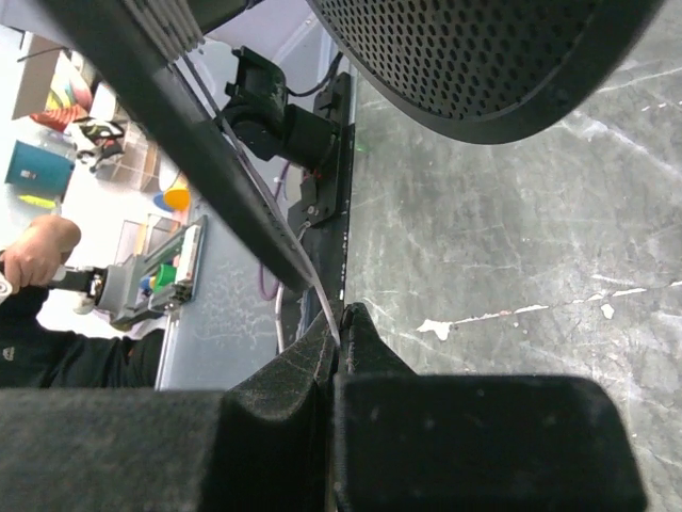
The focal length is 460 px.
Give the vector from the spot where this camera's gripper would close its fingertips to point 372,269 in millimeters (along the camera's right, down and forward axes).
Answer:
(29, -5, 297)

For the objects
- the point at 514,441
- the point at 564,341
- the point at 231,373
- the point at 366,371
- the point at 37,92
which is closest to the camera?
the point at 514,441

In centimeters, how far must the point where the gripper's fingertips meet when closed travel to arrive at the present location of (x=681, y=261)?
19.8

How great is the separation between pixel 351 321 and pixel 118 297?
3.626ft

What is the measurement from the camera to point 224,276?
2.448 ft

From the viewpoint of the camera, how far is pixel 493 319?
0.321 metres

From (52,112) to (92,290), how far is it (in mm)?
2058

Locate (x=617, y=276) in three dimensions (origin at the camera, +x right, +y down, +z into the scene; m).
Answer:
(0.161, 0.012, 0.260)

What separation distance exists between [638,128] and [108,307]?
1114mm

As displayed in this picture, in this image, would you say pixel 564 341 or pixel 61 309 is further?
pixel 61 309

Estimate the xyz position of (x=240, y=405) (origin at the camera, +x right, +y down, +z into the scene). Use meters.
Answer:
(-0.008, 0.012, 0.039)

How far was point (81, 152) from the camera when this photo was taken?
255.1 cm

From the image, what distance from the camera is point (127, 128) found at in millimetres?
2707

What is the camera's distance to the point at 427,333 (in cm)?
36.8

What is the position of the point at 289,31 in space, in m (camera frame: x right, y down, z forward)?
(-0.086, -0.376, 0.776)

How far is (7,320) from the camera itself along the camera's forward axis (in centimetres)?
111.4

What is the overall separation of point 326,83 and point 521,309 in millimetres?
432

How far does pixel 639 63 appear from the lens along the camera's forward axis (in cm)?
27.9

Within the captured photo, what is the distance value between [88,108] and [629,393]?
314.5 centimetres

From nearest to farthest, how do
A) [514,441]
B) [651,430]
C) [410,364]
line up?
[514,441] < [651,430] < [410,364]

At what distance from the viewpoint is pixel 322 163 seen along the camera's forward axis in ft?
1.807

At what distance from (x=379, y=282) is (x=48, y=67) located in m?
0.869

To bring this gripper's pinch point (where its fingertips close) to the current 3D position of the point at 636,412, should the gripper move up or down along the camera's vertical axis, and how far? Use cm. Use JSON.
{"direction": "down", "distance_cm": 6.4}

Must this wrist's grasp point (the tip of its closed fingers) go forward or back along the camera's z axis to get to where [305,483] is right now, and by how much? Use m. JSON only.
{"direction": "back", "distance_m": 0.091}

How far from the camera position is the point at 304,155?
535 millimetres

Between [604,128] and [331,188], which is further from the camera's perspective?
[331,188]

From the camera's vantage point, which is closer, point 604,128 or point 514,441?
point 514,441
